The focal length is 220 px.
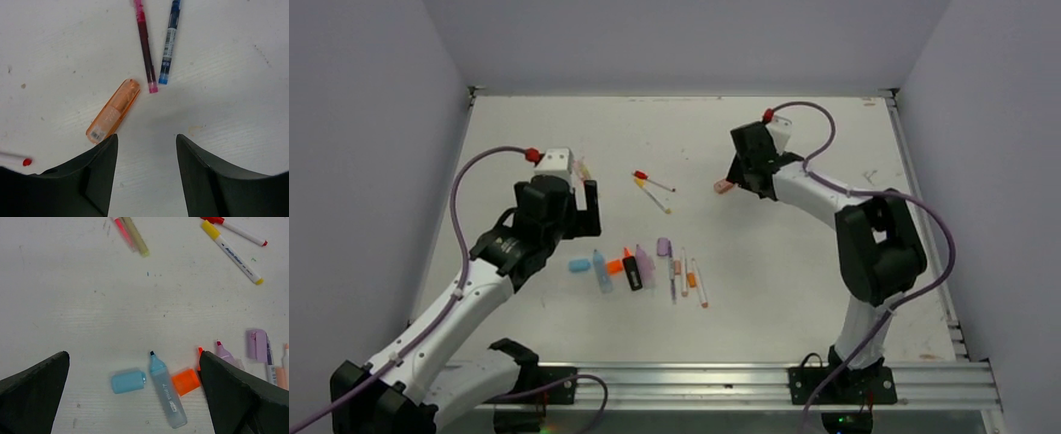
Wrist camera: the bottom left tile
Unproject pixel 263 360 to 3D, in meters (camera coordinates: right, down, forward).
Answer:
(0.158, 0.046, 0.292)

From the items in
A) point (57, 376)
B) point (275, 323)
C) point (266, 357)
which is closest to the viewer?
point (57, 376)

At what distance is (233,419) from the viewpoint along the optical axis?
97 millimetres

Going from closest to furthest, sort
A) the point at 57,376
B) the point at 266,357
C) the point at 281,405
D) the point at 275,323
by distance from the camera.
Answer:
the point at 281,405
the point at 57,376
the point at 266,357
the point at 275,323

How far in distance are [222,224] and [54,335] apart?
11.32 inches

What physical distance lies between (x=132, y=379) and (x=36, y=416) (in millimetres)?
185

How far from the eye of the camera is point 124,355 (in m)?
0.302

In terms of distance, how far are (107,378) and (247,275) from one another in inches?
9.72

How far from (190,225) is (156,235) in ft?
0.180

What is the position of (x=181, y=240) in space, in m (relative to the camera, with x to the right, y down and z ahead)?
(0.055, -0.124, 0.319)

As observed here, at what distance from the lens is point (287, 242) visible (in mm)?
325

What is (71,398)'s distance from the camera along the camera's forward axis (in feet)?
0.966

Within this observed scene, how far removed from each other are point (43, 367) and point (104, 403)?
0.200m

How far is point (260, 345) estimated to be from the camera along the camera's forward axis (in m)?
0.293

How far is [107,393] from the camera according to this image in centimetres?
29.7

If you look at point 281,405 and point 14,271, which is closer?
point 281,405

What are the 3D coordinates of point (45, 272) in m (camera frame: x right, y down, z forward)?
(-0.137, -0.074, 0.307)

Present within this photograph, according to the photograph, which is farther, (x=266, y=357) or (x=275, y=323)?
(x=275, y=323)

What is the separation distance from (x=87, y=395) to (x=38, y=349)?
0.089 meters

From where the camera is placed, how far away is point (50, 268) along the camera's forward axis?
1.011ft

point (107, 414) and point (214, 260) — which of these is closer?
point (107, 414)

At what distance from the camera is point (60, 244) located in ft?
1.023

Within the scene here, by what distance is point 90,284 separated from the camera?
0.308 metres
